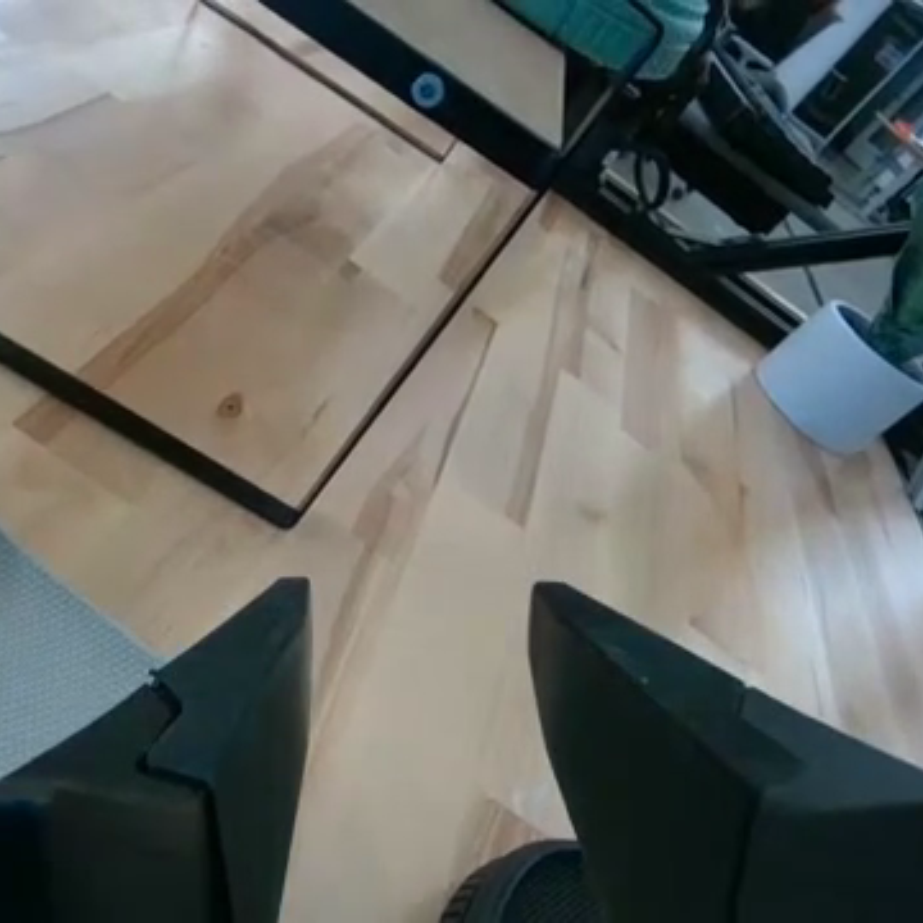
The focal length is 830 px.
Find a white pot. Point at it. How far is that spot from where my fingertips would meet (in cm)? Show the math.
Where the fingertips would meet: at (425, 615), depth ≈ 11.0 cm
White pot: at (834, 385), depth ≈ 58.1 cm
Ahead = object depth − fingertip depth = 58.1 − 11.0 = 47.1 cm
Right of the fingertips ≈ 33.2 cm
Down from the fingertips ≈ -7.8 cm
Distance = √(ahead² + right² + down²) = √(47.1² + 33.2² + (-7.8)²) = 58.2 cm
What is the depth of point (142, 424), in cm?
24.9
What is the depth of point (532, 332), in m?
0.439
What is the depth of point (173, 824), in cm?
5.1
